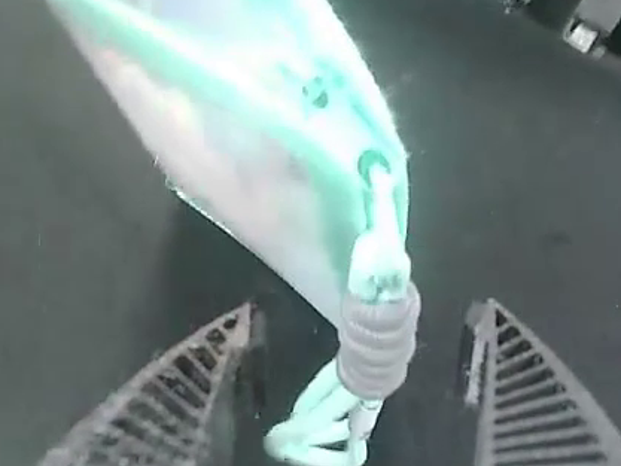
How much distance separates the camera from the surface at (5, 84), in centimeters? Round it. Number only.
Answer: 35
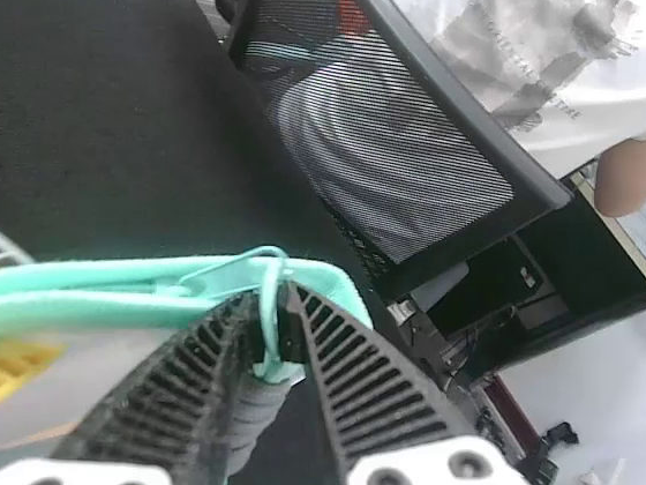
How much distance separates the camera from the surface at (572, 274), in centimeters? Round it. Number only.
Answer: 124
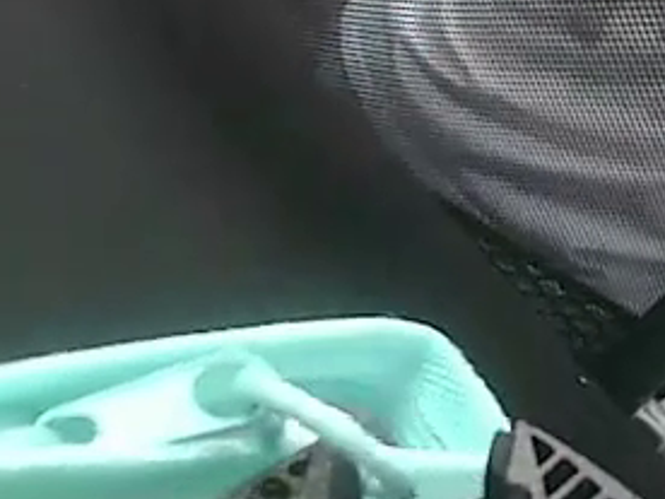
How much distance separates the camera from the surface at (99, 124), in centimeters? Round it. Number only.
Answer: 47
